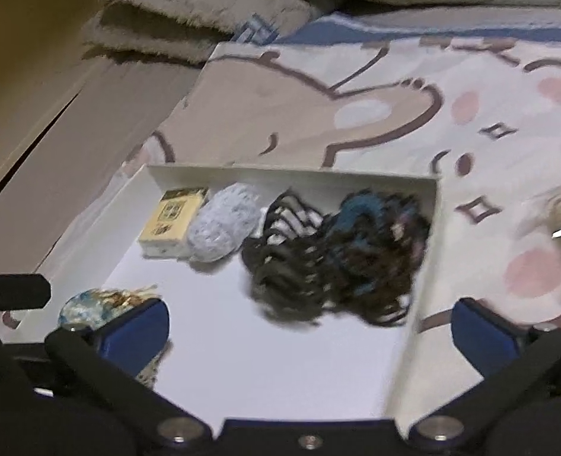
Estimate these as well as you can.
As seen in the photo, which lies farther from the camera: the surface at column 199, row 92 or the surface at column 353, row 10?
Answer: The surface at column 353, row 10, by depth.
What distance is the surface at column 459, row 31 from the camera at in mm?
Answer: Close to 503 mm.
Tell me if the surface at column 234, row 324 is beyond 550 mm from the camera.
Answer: No.
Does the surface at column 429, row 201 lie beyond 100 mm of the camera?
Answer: Yes.
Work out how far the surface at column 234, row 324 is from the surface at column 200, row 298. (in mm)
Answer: Best guess: 46 mm.
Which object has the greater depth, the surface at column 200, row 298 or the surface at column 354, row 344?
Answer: It would be the surface at column 200, row 298.
